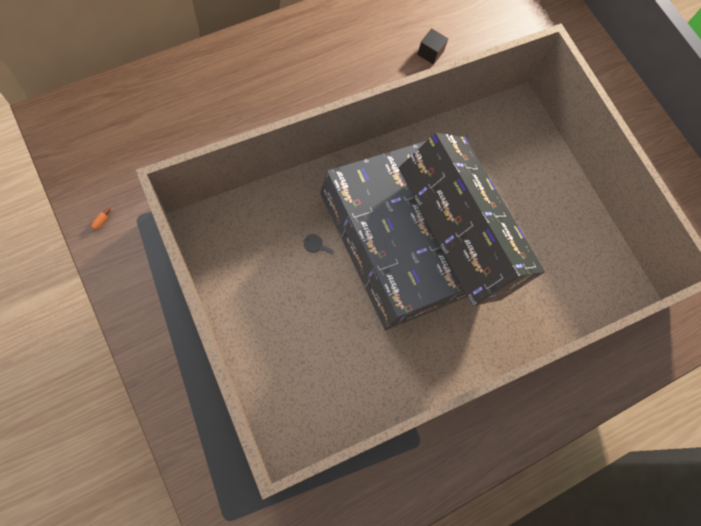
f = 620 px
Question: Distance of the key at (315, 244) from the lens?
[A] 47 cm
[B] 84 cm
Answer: B

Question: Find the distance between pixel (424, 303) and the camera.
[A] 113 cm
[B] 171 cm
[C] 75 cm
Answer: C

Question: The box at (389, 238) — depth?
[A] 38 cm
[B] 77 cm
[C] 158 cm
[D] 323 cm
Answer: B

